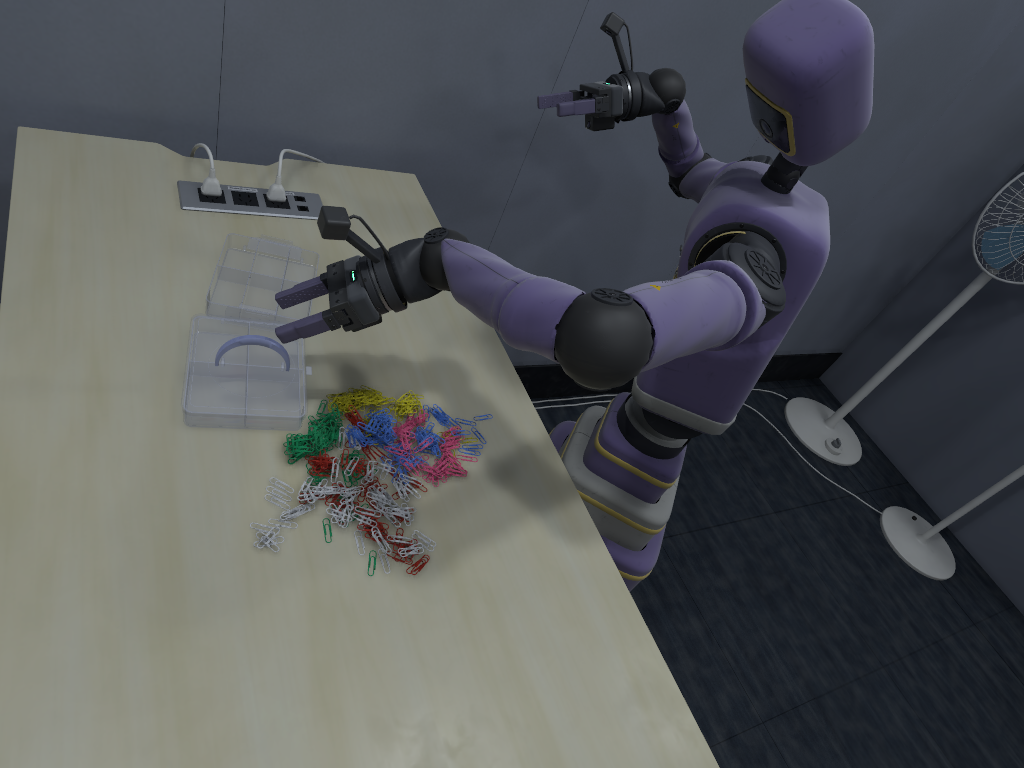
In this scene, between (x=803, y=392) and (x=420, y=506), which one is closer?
(x=420, y=506)

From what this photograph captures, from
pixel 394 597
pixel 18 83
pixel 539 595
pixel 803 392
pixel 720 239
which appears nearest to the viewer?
pixel 394 597

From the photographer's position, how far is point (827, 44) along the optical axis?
60.4cm

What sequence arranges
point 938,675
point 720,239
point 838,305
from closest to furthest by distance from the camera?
point 720,239, point 938,675, point 838,305

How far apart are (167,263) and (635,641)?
0.737m

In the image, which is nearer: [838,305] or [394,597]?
[394,597]

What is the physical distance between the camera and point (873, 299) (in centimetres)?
244.1

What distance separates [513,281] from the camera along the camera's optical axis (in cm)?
57.5

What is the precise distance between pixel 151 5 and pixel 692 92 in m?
1.014

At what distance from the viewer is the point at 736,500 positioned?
81.35 inches

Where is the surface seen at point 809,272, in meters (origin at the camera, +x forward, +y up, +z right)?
(0.751, 0.128, 0.341)

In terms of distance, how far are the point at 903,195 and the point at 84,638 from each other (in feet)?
7.424

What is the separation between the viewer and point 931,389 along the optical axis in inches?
94.35

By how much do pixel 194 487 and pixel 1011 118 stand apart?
233.9 centimetres

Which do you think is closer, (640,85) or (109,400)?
(109,400)

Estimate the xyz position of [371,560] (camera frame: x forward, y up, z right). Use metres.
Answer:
(0.664, -0.179, -0.143)

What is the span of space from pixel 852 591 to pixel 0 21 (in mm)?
2313

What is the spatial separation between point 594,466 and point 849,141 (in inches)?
22.91

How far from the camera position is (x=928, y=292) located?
238.9 cm

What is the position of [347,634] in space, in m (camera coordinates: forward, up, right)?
(0.606, -0.232, -0.152)

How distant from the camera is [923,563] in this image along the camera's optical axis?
2159 millimetres

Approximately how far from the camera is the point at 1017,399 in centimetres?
216.7

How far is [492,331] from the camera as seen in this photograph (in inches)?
38.91
